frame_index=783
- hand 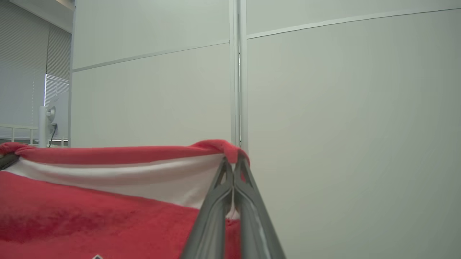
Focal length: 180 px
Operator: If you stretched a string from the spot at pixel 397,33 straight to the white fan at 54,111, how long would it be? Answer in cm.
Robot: Roughly 192.8 centimeters
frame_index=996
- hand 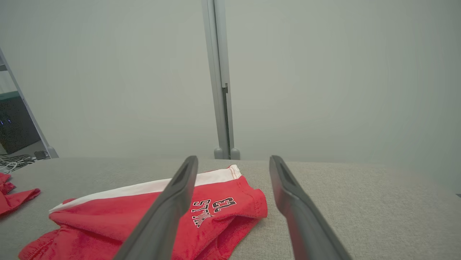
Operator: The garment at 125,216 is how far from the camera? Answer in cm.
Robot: Roughly 22.8 centimeters
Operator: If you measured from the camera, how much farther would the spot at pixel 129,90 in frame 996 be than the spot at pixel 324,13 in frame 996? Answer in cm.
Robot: Roughly 21.7 centimeters
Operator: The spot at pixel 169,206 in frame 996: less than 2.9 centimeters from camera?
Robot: Nope
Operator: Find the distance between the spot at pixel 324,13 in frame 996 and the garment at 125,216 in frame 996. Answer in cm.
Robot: Roughly 67.1 centimeters
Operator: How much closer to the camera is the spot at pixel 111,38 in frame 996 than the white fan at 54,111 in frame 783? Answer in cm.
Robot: 58.0 centimeters
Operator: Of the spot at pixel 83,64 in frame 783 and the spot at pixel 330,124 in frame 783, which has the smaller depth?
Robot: The spot at pixel 330,124 in frame 783
